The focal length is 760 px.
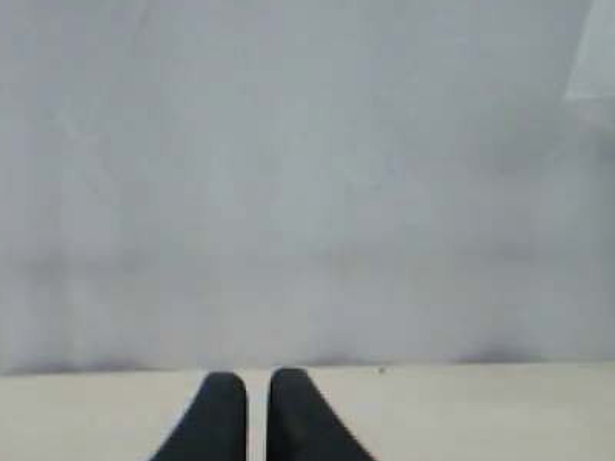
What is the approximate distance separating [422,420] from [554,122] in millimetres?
298

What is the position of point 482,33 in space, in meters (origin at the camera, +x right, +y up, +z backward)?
(0.153, 0.174, -0.698)

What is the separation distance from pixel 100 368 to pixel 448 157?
0.395m

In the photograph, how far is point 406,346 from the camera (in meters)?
0.771

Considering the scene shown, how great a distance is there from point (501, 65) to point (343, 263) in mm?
229

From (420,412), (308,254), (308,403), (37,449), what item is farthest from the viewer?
(308,254)

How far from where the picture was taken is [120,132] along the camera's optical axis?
0.688 m

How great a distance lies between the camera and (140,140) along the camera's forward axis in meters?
0.692

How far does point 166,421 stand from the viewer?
25.27 inches

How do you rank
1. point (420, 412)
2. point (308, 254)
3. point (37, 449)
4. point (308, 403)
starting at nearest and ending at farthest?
point (308, 403) < point (37, 449) < point (420, 412) < point (308, 254)

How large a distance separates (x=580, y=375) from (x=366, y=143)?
0.304 meters

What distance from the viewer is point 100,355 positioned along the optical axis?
73.9 cm

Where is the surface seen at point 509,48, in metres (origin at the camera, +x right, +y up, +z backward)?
(0.178, 0.162, -0.704)

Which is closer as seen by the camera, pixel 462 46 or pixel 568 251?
pixel 462 46

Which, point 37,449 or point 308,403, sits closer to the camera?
point 308,403

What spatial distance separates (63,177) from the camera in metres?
0.693

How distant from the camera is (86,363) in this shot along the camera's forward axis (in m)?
0.740

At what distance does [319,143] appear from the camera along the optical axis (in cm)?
71.0

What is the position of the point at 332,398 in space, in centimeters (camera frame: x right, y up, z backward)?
(2.3, -15.4, -69.4)

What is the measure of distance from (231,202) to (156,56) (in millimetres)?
150

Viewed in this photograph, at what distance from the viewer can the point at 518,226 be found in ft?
2.458

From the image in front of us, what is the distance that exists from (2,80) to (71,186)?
0.112 m
